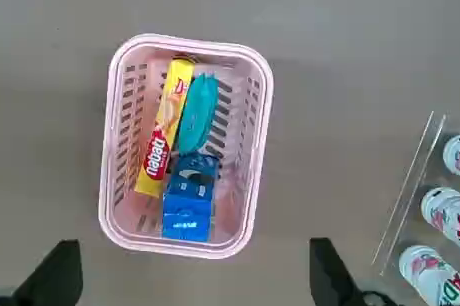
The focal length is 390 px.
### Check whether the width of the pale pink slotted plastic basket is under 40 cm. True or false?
true

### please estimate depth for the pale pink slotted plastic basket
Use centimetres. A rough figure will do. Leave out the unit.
55

